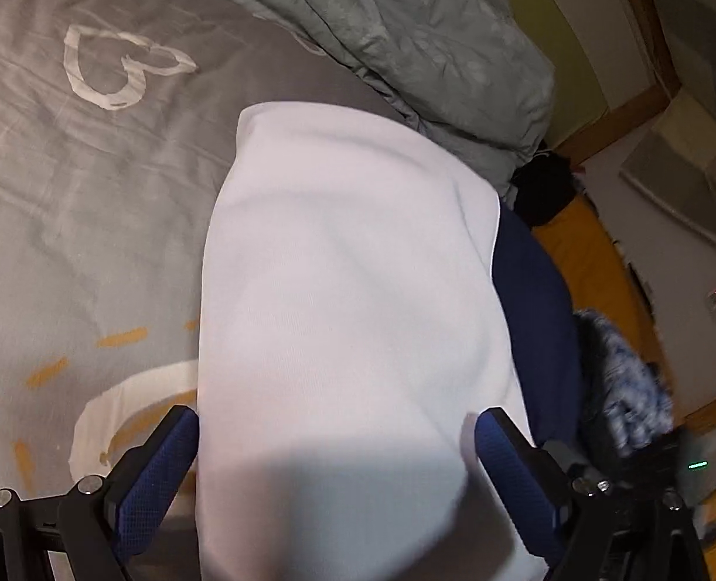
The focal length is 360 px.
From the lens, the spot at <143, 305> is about 125 millimetres away.
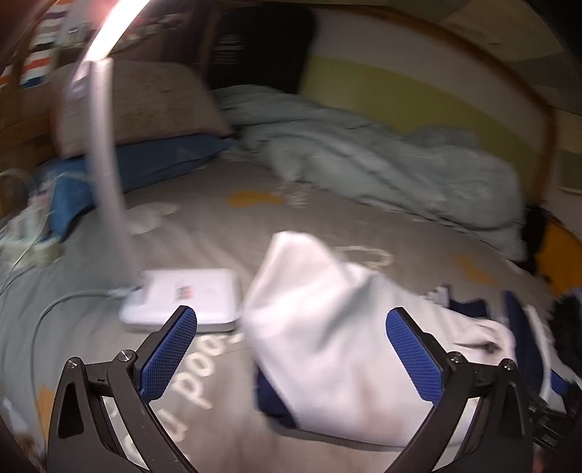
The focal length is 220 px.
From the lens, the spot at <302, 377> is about 138 millimetres away.
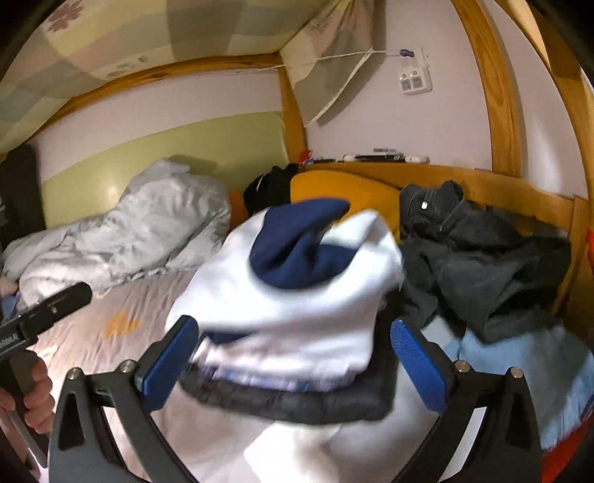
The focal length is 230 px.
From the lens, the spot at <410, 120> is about 522 millimetres away.
